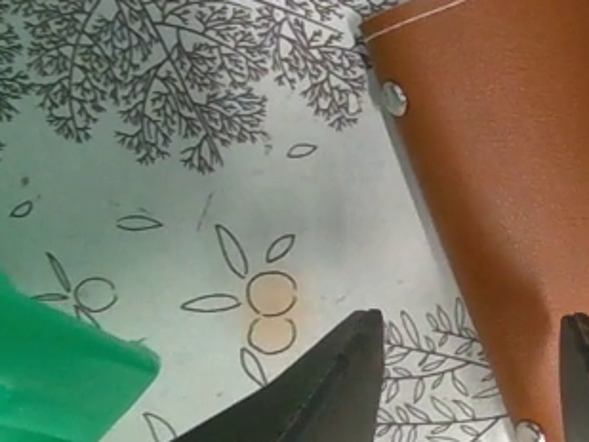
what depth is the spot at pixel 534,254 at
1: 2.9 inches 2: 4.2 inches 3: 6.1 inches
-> 3: 6.1 inches
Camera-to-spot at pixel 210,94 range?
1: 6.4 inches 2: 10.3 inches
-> 1: 6.4 inches
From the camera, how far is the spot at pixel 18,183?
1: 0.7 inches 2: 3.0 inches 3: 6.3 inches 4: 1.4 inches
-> 3: 6.3 inches
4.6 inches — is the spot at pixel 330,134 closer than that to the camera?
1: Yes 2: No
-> 2: No
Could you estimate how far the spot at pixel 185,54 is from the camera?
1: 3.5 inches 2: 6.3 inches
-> 2: 6.3 inches
